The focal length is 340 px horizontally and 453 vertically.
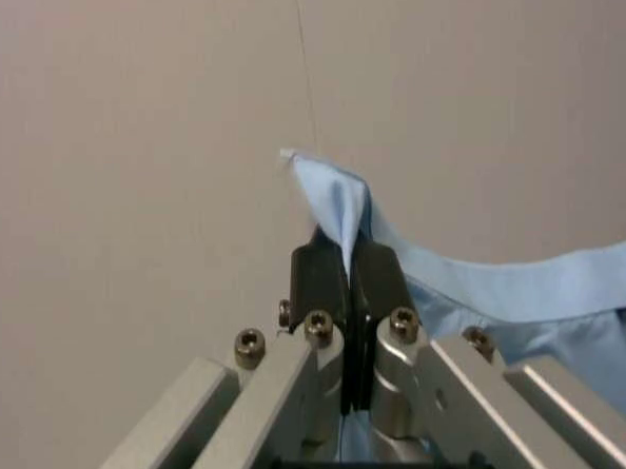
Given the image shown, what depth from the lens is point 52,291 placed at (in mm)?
520

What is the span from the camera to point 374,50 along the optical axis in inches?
21.28

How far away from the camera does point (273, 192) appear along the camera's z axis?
21.64 inches

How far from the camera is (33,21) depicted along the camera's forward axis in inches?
18.22

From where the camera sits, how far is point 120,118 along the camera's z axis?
19.64 inches

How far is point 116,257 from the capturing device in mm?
528

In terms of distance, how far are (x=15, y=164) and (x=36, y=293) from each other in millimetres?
150

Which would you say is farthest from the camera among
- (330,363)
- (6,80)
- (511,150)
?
(511,150)

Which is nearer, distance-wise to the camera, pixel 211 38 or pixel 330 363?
pixel 330 363

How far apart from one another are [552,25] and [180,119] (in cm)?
61.6

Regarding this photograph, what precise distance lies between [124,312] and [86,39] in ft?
1.02

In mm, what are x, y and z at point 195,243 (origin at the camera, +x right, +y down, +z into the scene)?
(-190, 11, 543)

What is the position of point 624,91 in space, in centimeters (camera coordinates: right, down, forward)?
(54.6, -18.8, 61.7)

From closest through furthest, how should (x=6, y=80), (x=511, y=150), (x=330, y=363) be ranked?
(x=330, y=363) < (x=6, y=80) < (x=511, y=150)

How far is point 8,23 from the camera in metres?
0.46

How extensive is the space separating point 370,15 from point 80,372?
634 millimetres

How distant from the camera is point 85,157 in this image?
0.50 metres

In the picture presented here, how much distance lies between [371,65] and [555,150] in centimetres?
35.5

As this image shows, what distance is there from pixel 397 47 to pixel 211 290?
16.48 inches

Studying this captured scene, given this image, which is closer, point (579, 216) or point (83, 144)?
point (83, 144)

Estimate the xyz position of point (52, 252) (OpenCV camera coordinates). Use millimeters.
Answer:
(-404, 21, 511)

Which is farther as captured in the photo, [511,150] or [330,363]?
[511,150]

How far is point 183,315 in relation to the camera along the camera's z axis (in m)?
0.56
